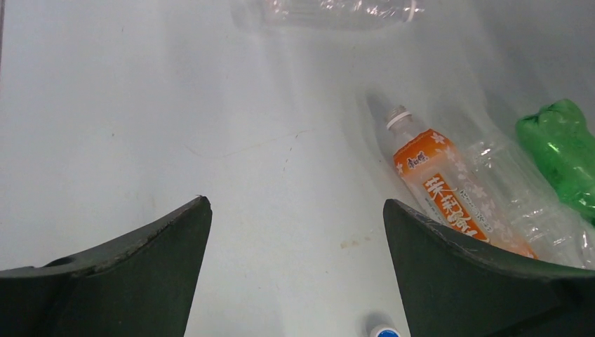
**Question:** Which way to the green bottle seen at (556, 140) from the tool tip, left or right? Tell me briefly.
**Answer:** To reach the green bottle seen at (556, 140), the hand has to go right.

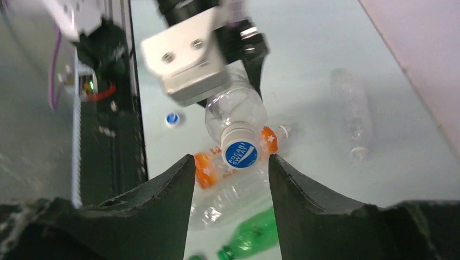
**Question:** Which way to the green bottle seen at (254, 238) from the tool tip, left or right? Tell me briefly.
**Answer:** To reach the green bottle seen at (254, 238), the hand has to go right.

